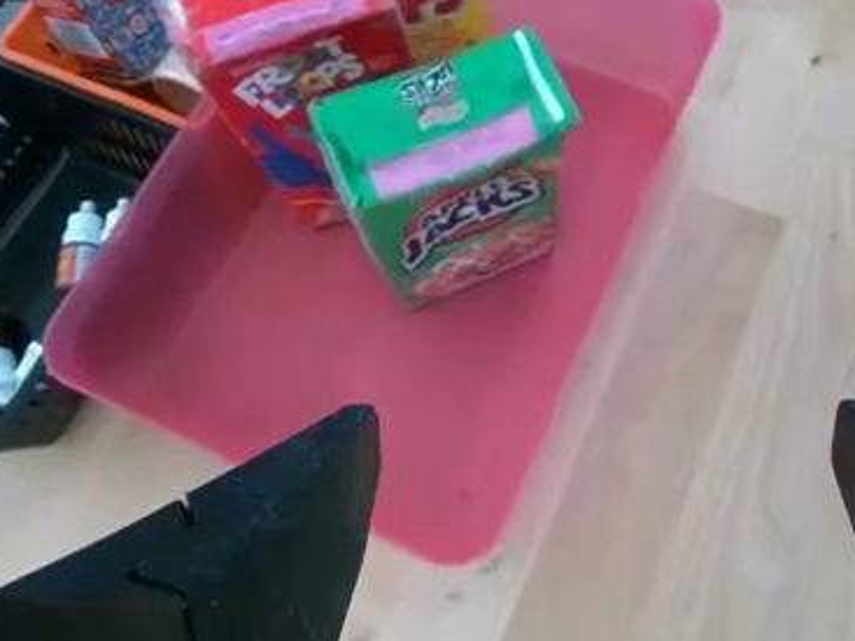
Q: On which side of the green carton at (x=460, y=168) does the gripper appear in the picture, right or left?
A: Right
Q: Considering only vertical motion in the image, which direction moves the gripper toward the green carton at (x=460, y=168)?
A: Up
